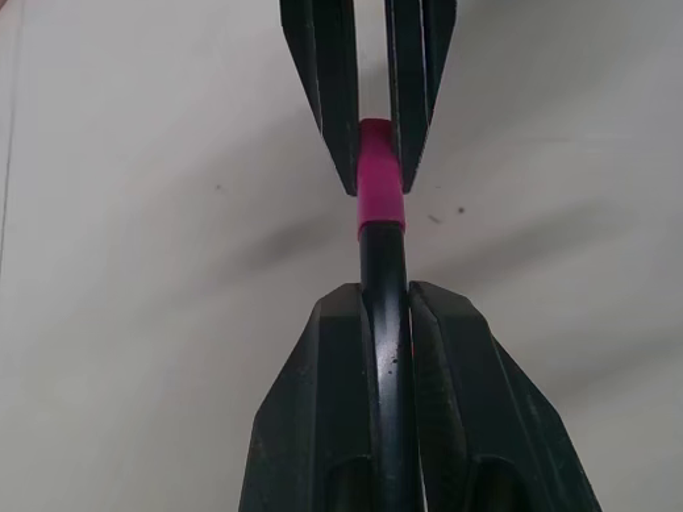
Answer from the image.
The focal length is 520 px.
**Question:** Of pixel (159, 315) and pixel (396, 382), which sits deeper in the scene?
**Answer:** Pixel (159, 315).

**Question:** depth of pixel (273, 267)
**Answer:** 19.9 cm.

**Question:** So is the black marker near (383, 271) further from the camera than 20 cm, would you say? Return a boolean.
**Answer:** False

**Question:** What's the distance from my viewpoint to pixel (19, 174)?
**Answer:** 30.8 cm.

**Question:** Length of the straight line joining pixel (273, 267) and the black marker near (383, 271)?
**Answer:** 10.7 cm.

